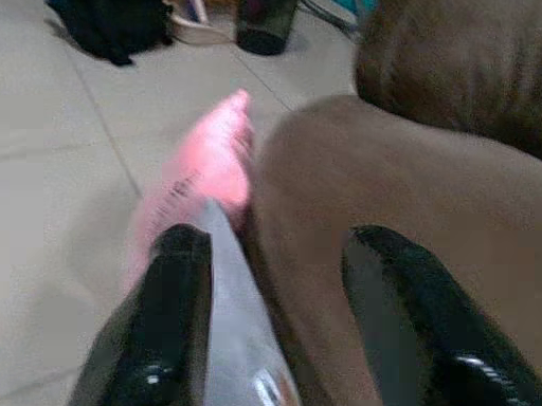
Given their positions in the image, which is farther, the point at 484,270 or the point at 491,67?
the point at 491,67

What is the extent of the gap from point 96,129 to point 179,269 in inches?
43.04

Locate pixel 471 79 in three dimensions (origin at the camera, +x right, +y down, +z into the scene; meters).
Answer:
(0.275, -0.169, 0.607)

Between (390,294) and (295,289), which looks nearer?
(390,294)

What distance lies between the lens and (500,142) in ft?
2.149

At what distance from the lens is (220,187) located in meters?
0.486

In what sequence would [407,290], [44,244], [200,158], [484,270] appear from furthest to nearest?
[44,244] > [200,158] > [484,270] > [407,290]

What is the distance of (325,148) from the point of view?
0.524 m

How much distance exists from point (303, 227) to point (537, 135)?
42.4 cm

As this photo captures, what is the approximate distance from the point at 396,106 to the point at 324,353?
39.9 cm

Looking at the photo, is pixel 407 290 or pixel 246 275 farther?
pixel 246 275

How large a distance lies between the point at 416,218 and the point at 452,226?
0.036 m

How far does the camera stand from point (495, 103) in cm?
62.7

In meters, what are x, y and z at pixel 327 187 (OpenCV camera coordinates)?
(0.061, -0.016, 0.468)

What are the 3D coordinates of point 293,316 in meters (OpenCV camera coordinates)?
(0.021, 0.106, 0.396)

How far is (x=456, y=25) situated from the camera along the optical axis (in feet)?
1.870

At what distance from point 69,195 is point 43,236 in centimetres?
11.5

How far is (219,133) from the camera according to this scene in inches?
22.55

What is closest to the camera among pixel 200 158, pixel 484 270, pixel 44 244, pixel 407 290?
pixel 407 290

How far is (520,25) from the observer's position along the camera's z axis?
576 mm

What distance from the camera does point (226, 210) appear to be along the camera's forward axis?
47.4cm

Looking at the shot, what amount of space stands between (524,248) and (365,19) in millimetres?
381

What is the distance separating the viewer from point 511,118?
63.7cm
